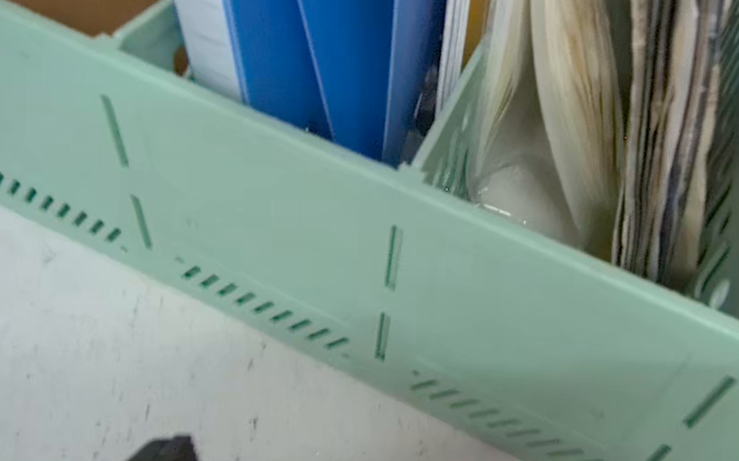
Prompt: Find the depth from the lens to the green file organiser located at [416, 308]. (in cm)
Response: about 16.2 cm

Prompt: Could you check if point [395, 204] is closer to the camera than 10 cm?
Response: no

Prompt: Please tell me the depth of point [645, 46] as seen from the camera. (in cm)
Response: about 12.4 cm

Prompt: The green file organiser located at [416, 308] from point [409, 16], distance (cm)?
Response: about 7.2 cm

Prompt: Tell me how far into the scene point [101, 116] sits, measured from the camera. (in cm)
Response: about 17.3 cm

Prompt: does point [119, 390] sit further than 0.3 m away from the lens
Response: no

